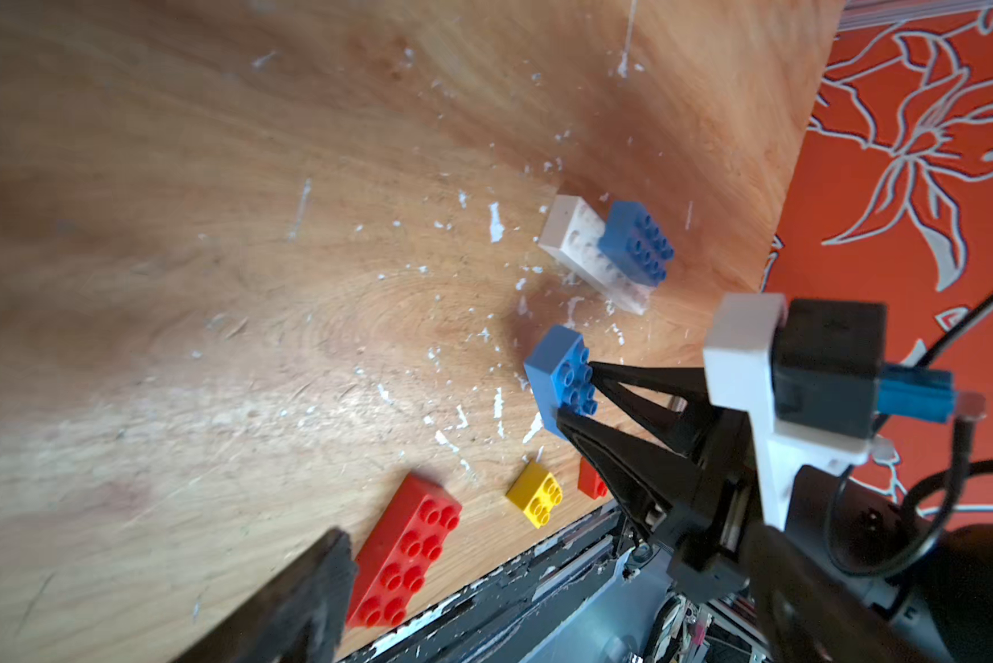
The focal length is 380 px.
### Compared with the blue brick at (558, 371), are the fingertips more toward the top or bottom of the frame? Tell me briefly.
The fingertips are nearer the bottom of the frame than the blue brick at (558, 371).

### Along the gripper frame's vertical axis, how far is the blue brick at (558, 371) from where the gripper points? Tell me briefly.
You'd move 26 mm down.

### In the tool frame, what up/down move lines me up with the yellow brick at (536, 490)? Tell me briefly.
Move 125 mm down.

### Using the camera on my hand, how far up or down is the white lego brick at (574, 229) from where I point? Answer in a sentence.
Viewed through the wrist-mounted camera, the white lego brick at (574, 229) is displaced vertically from the gripper's boresight by 36 mm up.

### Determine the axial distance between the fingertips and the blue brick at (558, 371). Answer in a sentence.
Along the tool axis, the blue brick at (558, 371) sits beyond the tool tip by 117 mm.

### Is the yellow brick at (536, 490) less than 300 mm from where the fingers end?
yes

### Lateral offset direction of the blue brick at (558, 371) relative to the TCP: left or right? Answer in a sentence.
Relative to the end effector, the blue brick at (558, 371) falls on the right.

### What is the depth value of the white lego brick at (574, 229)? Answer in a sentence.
Looking through the camera, the white lego brick at (574, 229) is about 224 mm away.

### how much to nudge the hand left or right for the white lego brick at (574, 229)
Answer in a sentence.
The side offset from the fingertips to the white lego brick at (574, 229) works out to 22 mm right.

